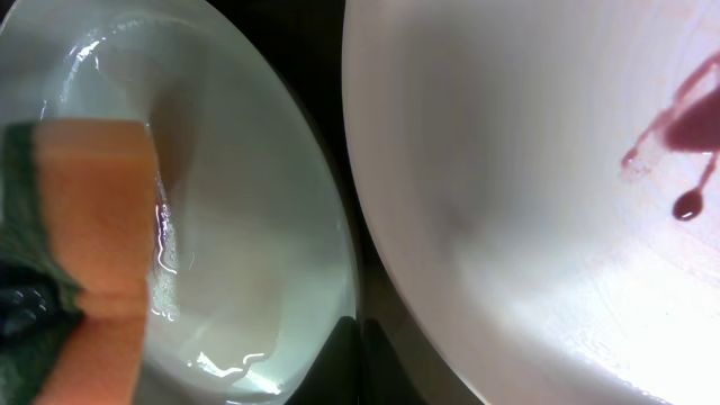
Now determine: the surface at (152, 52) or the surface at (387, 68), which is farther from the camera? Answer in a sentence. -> The surface at (152, 52) is deeper.
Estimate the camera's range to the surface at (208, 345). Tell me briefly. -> Close to 0.150 m.
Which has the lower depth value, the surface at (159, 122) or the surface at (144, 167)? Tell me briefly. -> the surface at (144, 167)
